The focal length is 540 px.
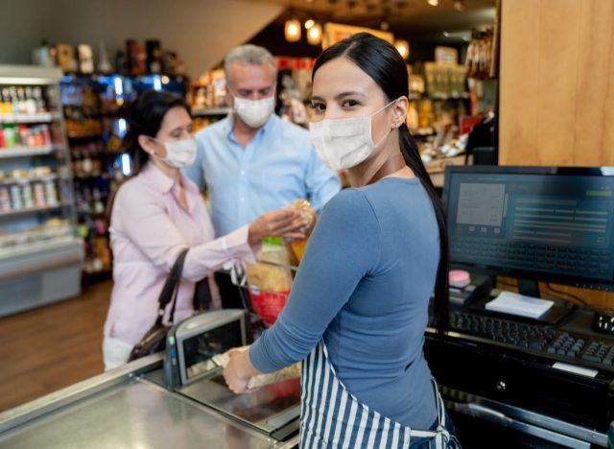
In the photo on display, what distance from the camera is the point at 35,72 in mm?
5652

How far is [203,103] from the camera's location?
22.3ft

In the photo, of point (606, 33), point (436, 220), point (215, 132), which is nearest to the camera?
point (436, 220)

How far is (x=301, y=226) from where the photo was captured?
1.68 metres

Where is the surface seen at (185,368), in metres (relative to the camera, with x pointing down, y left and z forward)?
(0.40, 0.34, 1.50)

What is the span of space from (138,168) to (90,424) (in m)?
1.06

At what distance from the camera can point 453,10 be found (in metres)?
10.3

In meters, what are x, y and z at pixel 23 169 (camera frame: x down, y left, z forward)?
(-0.63, 3.24, 6.13)

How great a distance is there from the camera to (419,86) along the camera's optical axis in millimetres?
7363

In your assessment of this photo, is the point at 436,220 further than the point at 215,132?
No

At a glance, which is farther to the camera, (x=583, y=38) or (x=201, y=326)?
(x=583, y=38)

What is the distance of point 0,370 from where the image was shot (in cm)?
425

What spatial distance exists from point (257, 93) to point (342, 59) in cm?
142

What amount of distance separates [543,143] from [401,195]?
122 cm

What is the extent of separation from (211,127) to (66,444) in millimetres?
1739

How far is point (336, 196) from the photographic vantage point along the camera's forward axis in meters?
0.97

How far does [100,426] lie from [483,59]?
6.51ft

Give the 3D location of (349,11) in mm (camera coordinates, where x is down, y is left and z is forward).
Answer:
(-3992, -798, 10047)

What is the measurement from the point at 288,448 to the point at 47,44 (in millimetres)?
6535

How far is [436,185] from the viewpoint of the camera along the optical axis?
2506 millimetres

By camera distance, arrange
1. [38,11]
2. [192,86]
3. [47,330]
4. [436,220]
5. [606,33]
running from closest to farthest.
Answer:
[436,220] → [606,33] → [47,330] → [38,11] → [192,86]

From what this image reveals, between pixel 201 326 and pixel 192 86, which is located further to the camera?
pixel 192 86

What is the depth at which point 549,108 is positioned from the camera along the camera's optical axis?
1.96m
